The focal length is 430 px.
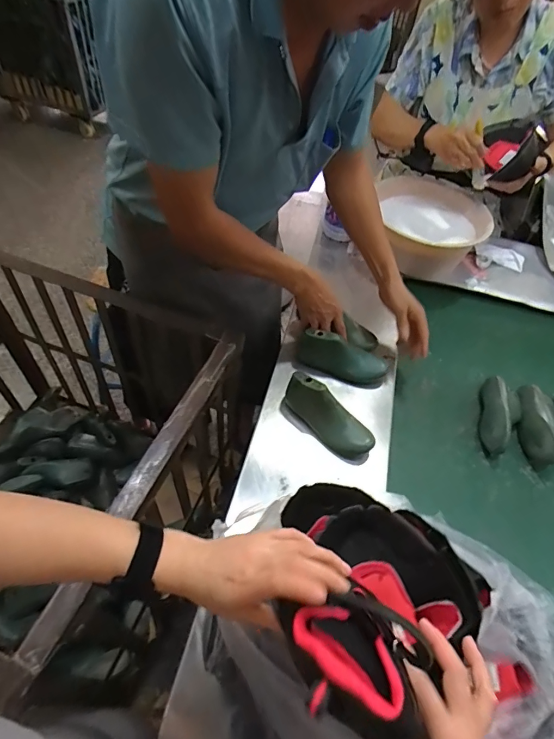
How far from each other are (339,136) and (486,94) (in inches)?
23.64

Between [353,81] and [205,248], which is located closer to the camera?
[353,81]

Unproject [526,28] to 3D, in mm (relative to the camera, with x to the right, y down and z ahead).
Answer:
(571, -781, 973)

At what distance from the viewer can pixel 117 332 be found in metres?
1.076

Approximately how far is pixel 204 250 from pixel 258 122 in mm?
254

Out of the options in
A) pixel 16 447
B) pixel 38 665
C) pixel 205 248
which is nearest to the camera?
pixel 38 665

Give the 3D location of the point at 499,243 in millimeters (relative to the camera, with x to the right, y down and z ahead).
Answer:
(621, -352, 1187)

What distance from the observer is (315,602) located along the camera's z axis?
1.034ft

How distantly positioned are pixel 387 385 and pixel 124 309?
1.869 ft

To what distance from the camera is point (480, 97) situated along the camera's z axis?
1.047m

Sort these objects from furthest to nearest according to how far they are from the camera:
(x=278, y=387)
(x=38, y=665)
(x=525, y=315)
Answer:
(x=525, y=315)
(x=278, y=387)
(x=38, y=665)

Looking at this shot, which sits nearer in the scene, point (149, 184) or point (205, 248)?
point (149, 184)

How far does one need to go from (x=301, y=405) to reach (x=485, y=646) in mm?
463

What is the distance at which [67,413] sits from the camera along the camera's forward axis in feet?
4.184

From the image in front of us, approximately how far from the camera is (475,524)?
74.7cm

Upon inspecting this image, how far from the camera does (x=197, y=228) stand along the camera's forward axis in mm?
705

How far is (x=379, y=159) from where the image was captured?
119.7cm

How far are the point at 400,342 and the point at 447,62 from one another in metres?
0.725

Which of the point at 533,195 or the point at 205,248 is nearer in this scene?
the point at 205,248

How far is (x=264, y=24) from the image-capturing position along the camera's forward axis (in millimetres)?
466

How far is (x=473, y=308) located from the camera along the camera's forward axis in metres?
1.035

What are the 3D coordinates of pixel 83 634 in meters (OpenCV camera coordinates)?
(-0.392, 0.537, 0.862)

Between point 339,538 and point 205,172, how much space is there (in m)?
0.507
